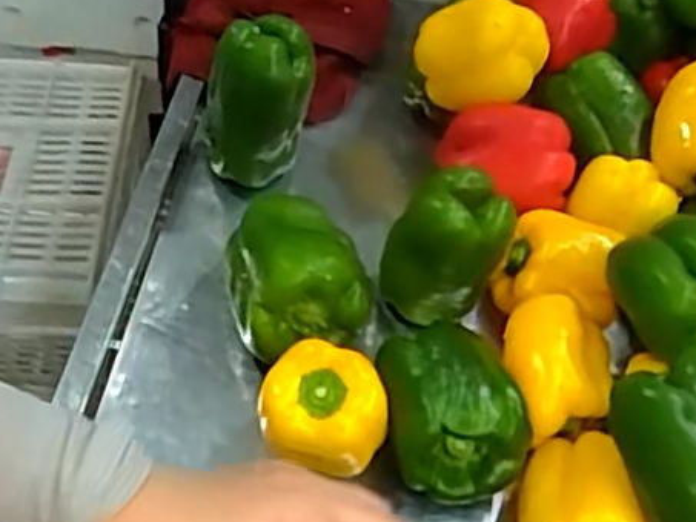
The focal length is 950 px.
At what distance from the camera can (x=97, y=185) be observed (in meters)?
1.053

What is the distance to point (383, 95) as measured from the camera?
836 millimetres

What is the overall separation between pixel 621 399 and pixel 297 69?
12.56 inches

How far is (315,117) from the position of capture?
79.1cm

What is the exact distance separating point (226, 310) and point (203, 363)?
42 millimetres

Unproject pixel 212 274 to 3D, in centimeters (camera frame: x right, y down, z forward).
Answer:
(-9.8, 0.9, 67.6)

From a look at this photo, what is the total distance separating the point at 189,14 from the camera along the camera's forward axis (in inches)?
31.81

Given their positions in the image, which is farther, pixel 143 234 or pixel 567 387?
pixel 143 234

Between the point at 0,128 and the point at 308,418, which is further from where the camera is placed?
the point at 0,128

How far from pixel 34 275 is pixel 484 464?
57.1cm

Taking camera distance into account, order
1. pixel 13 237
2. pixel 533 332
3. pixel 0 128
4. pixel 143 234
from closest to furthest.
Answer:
pixel 533 332
pixel 143 234
pixel 13 237
pixel 0 128

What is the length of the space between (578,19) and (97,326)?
0.432 metres

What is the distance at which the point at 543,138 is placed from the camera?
0.685 metres

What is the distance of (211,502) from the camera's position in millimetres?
379

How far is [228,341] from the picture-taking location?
0.645m

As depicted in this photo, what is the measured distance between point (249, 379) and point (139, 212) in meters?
0.161

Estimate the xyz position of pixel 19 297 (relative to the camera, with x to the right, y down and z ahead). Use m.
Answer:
(-0.336, 0.037, 0.943)

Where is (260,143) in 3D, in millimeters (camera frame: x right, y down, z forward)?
(-65, -87, 699)

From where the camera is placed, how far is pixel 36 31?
130.8 centimetres

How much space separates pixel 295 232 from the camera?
0.605 metres

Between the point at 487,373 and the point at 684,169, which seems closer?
the point at 487,373

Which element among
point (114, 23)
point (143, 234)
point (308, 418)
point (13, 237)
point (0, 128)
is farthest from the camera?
point (114, 23)

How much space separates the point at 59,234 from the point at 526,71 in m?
0.542
